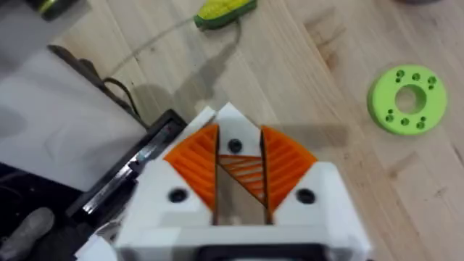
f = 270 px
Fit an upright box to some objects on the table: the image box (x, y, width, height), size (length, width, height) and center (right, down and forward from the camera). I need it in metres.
- lime green plastic ring: [368, 65, 79, 71]; [0.090, 0.084, 0.019]; [0.219, -0.038, 0.335] m

